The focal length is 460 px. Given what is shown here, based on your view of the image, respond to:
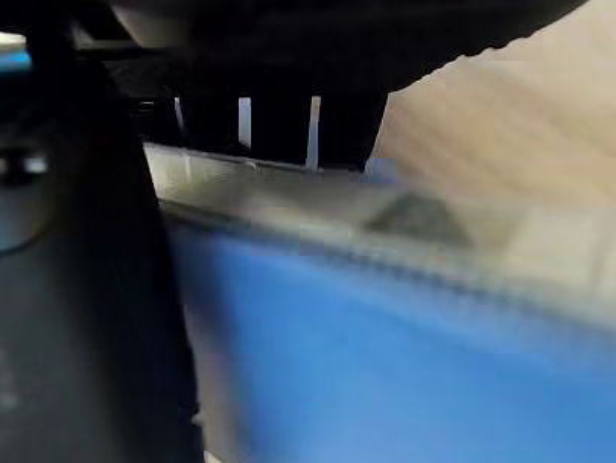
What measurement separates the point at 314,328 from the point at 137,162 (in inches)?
1.46

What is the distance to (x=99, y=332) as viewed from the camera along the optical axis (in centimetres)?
5.8

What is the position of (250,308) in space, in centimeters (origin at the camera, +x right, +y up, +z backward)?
(-1.0, -1.3, -7.4)

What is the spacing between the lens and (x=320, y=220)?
70mm

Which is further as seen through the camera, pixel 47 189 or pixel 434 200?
pixel 434 200

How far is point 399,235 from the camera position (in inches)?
2.80

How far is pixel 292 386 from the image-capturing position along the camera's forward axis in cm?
8.3

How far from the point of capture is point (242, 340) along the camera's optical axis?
78 millimetres

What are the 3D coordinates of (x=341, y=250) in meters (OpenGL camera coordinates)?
(0.004, -0.003, -0.063)

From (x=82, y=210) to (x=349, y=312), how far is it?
0.039 m

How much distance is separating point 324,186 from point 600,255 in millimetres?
40

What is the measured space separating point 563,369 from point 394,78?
0.150ft

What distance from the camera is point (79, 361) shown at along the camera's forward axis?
5.7cm

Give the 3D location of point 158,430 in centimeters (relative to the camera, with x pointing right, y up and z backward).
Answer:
(-2.3, -3.1, -6.8)

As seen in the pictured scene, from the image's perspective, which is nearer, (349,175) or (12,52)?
(12,52)

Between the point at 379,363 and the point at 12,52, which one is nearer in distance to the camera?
the point at 12,52

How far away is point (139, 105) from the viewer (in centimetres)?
9.7

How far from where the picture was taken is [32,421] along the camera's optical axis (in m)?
0.058

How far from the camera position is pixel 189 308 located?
0.257 ft

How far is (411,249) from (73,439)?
54 millimetres

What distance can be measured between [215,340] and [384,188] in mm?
40
